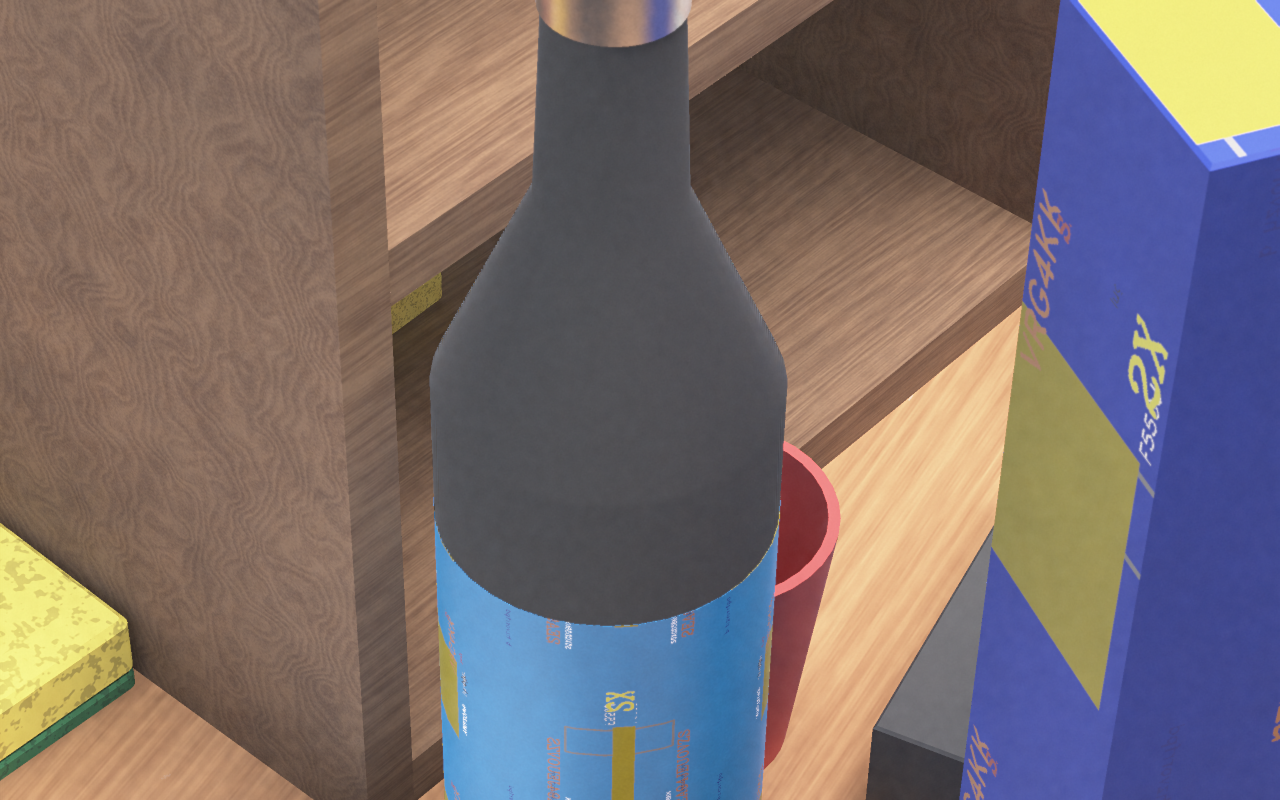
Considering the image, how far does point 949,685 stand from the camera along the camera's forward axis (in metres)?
0.831

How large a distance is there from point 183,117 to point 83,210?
0.063 m

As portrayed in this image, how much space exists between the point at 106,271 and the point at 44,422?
78mm

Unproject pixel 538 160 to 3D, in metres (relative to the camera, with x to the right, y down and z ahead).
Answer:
(-0.020, -0.047, 0.643)

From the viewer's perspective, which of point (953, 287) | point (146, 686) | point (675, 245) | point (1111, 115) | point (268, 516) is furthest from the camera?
point (953, 287)

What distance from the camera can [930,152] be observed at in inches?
39.86

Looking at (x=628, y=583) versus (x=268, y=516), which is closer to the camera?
(x=628, y=583)

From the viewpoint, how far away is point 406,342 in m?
0.953

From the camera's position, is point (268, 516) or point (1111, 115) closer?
point (1111, 115)

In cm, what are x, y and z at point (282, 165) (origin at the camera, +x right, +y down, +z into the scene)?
(-7.7, -5.0, 69.8)

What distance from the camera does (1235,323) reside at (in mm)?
571

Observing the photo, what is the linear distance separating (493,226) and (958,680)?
18.2 centimetres

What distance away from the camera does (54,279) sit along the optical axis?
79.5 cm

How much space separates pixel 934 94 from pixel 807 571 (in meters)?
0.246

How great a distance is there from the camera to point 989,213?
100.1 cm

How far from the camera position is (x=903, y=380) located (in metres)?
0.955

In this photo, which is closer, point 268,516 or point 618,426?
point 618,426

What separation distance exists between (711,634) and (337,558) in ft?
0.372

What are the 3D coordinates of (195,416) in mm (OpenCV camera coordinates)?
(-107, 4, 782)

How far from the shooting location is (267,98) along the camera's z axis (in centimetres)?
68.9

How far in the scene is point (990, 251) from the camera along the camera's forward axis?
3.241 ft

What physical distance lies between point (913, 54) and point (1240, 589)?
1.311 ft

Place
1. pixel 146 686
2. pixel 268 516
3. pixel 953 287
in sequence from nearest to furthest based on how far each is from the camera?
pixel 268 516, pixel 146 686, pixel 953 287
